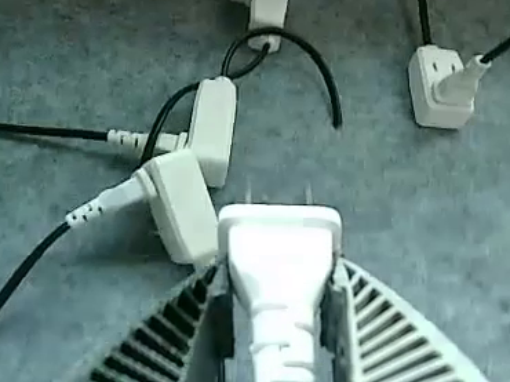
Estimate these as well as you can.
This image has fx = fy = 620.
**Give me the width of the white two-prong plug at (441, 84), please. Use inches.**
1.6

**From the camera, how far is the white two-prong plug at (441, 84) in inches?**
14.1

